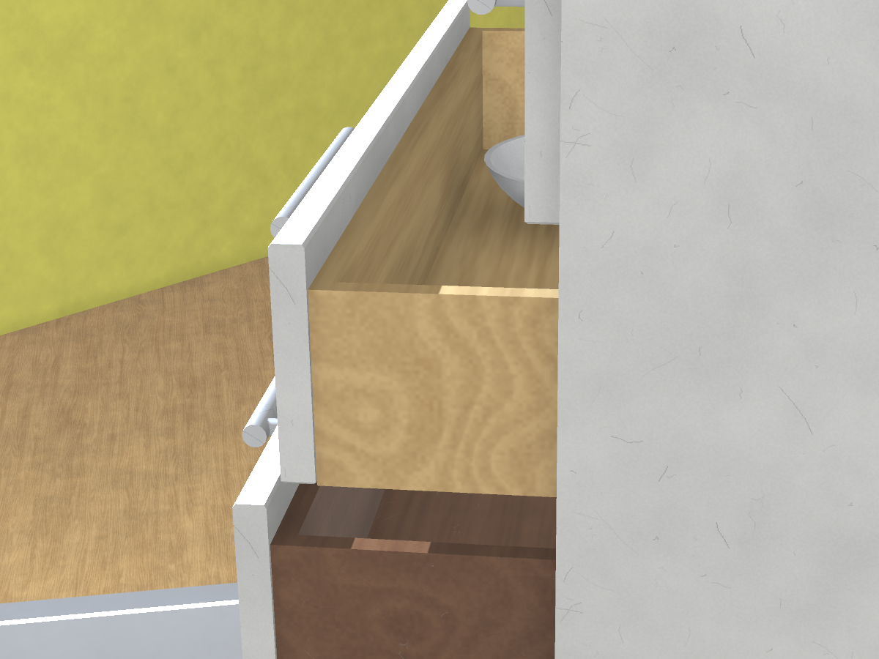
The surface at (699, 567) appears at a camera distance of 550 millimetres.
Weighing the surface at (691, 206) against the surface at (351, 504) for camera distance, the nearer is the surface at (691, 206).
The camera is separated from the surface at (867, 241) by 502 millimetres.
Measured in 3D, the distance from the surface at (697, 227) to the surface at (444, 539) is 259 millimetres.
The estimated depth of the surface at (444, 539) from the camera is 725 millimetres.
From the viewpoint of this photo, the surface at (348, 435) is 562 millimetres away.
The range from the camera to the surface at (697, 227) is 508 millimetres.
